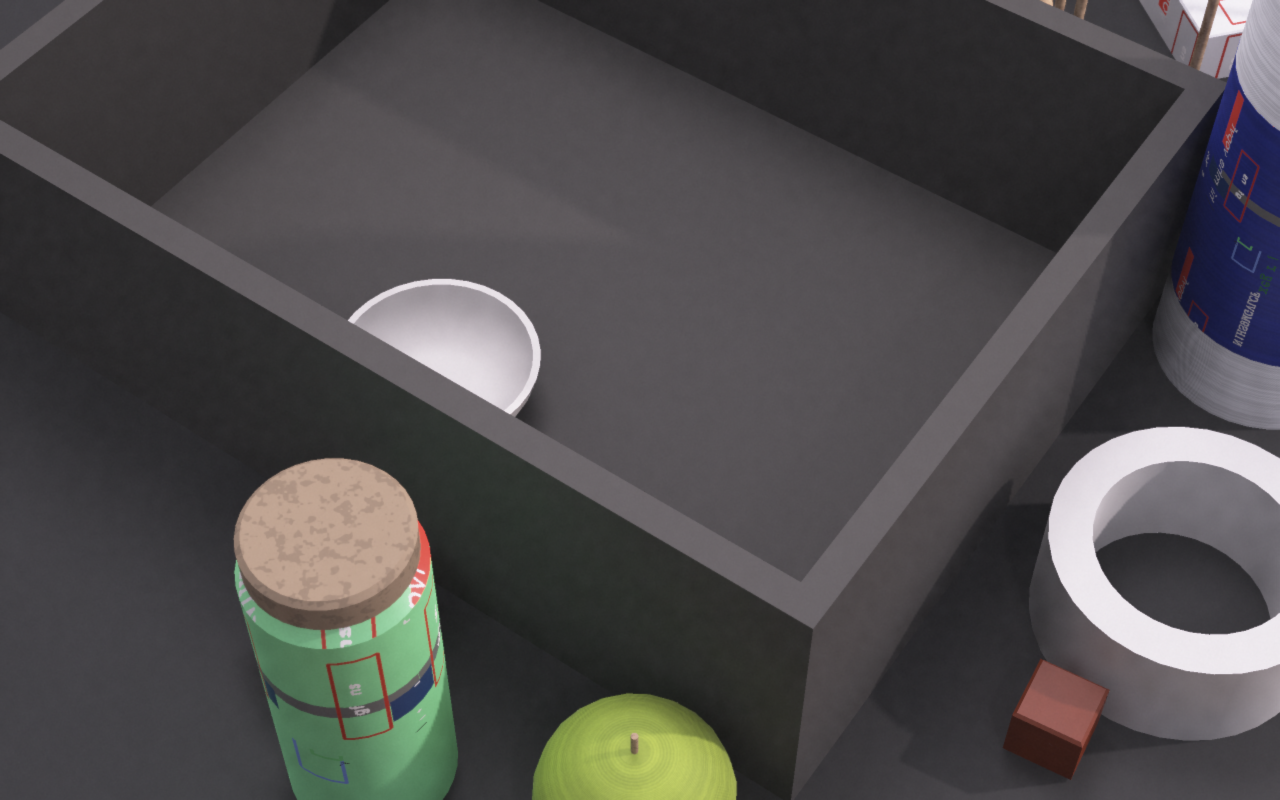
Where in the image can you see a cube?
(1055,719)

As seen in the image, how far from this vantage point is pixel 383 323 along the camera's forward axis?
85.8cm

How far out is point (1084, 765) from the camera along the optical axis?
75.8cm

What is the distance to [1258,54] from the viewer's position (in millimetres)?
734

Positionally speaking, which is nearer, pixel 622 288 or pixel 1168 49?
pixel 622 288

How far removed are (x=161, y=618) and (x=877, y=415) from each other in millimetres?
296

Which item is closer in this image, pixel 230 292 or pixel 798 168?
pixel 230 292

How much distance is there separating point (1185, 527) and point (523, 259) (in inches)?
11.79

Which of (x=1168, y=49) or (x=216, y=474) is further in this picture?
(x=1168, y=49)

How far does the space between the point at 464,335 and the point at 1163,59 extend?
0.30 meters

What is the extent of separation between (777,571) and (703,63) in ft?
1.19

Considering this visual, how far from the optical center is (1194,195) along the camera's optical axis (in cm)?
81.7

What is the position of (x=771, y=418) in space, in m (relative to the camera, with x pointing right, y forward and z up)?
(0.054, 0.851, -0.008)

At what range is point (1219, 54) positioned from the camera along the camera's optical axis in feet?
3.16

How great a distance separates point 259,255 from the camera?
0.91 meters

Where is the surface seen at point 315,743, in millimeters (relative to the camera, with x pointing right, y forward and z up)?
(-106, 684, -113)

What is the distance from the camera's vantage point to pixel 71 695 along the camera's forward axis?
0.78m

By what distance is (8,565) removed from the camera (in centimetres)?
81.0
